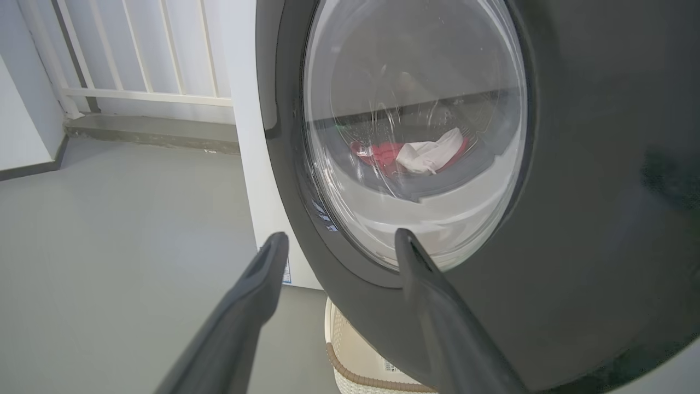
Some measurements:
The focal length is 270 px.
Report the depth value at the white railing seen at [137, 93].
1.246 meters
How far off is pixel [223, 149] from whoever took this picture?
1.273 meters
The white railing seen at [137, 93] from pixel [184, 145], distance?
0.331 meters
